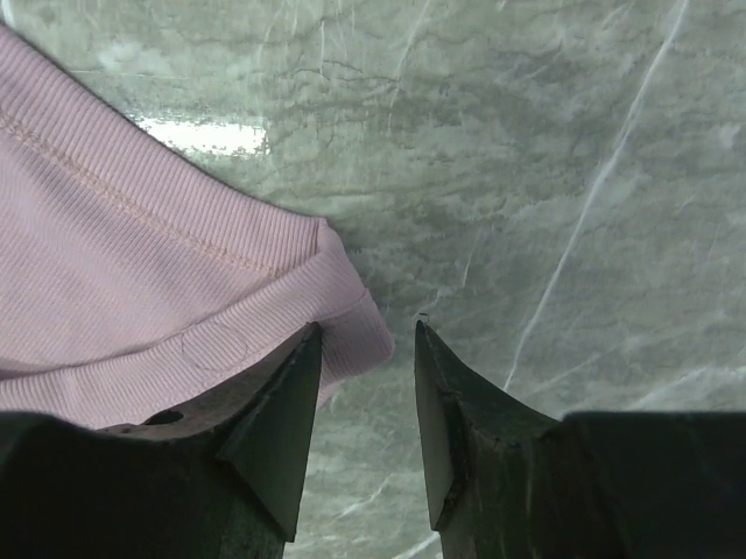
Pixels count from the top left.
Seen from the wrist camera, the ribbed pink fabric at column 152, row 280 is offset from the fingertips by 0.071 m left.
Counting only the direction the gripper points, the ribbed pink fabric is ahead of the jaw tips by 0.014 m.
